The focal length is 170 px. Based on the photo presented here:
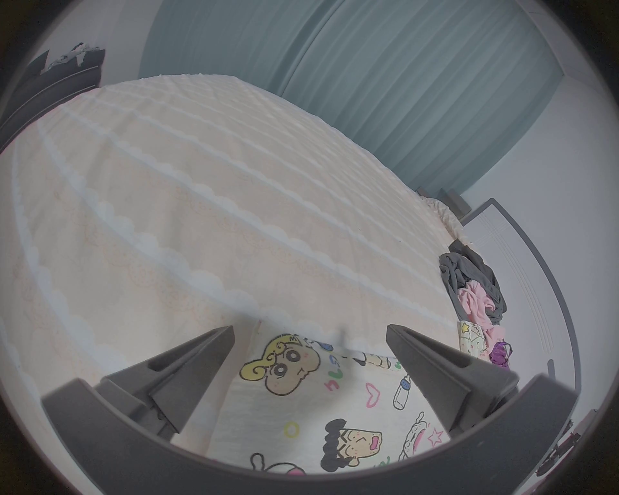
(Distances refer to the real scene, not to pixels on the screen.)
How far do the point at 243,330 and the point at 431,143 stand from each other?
158.6 centimetres

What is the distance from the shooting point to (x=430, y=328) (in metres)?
0.21

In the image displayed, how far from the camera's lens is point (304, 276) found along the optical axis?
155 mm

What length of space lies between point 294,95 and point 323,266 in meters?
1.31

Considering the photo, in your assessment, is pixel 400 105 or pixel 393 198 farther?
pixel 400 105

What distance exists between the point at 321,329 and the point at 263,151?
0.27 meters

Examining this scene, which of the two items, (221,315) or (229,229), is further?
(229,229)

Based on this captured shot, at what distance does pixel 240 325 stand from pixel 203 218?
0.314 feet

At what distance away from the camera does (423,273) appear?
0.31 metres

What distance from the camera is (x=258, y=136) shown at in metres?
0.28

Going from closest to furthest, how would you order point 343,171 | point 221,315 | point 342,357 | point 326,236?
point 221,315 < point 342,357 < point 326,236 < point 343,171

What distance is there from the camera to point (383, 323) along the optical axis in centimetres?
17.0

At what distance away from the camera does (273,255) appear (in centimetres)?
15.1

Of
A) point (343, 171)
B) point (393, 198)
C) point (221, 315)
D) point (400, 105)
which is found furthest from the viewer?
point (400, 105)

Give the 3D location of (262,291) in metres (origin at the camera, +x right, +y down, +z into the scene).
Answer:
(-0.036, 0.034, 0.126)

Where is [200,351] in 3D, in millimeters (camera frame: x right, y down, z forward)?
(-46, 44, 57)

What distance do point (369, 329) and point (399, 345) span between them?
87mm

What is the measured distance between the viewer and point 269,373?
90 mm

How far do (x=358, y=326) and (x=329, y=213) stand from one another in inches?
6.11

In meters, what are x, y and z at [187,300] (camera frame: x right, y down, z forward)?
(-0.080, 0.035, 0.093)

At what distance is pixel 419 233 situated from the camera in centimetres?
45.1

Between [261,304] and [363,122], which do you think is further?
[363,122]

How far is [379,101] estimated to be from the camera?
2.850ft
